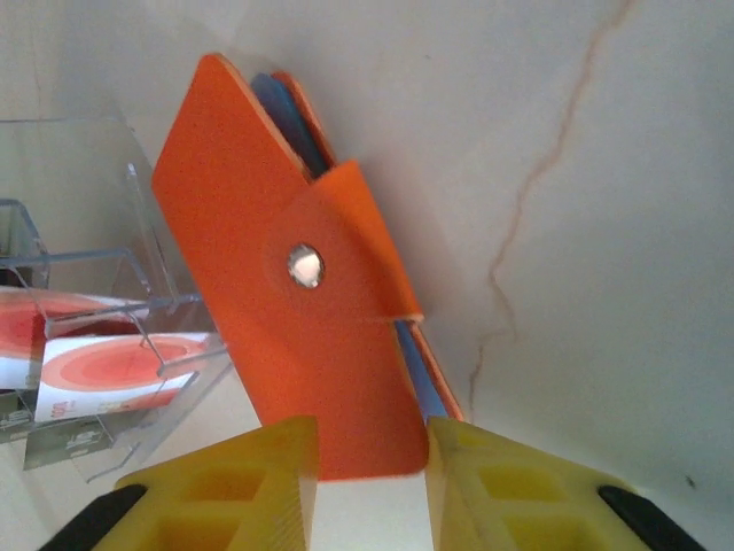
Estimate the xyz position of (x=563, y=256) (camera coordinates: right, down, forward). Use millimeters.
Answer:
(35, -3, 80)

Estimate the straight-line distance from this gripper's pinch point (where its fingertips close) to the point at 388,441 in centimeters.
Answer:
0.6

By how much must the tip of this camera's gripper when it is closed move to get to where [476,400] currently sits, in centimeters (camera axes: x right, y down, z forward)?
(2.4, -0.6, 0.7)

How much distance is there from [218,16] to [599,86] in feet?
0.33

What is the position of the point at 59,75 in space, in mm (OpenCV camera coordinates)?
(-136, -89, 198)

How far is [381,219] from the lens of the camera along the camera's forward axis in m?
0.10

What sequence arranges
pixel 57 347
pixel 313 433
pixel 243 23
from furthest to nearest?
pixel 57 347 > pixel 243 23 > pixel 313 433

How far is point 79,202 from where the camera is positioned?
15.3 cm

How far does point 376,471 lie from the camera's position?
0.10m

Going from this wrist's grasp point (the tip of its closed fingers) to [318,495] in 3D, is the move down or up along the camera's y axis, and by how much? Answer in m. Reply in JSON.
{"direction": "down", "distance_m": 0.044}

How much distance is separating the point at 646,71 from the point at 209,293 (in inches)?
4.54

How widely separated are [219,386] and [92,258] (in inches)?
2.76

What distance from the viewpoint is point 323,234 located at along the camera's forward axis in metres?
0.10

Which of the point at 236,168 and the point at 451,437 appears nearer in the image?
the point at 451,437

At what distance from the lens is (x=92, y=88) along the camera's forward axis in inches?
7.11

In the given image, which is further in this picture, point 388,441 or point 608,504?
point 388,441

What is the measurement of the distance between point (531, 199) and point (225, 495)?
7.3 cm

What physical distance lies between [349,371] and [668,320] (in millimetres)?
62

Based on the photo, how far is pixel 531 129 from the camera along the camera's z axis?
0.08 m

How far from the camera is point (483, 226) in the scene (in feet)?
0.29

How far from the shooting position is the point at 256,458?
7.2 centimetres

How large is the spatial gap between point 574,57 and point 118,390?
0.19 meters

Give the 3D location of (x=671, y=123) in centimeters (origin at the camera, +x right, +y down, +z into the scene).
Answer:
(4.4, -2.2, 6.4)

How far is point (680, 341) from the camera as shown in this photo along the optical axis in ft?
0.23

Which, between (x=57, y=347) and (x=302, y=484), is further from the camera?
(x=57, y=347)

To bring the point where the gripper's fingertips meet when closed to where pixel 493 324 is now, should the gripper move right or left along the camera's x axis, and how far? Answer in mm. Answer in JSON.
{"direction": "right", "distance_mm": 25}

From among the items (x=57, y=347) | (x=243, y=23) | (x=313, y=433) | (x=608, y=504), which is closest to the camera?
(x=608, y=504)
